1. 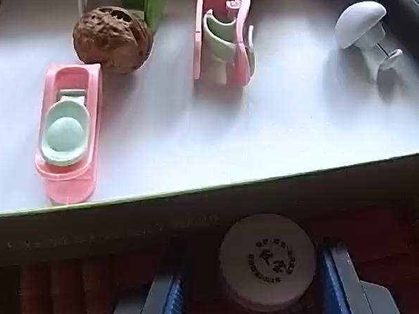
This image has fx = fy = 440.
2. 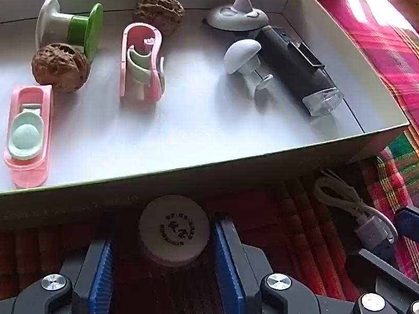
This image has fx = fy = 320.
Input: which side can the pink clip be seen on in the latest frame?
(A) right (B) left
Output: (B) left
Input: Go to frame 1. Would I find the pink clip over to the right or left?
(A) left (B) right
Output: (A) left
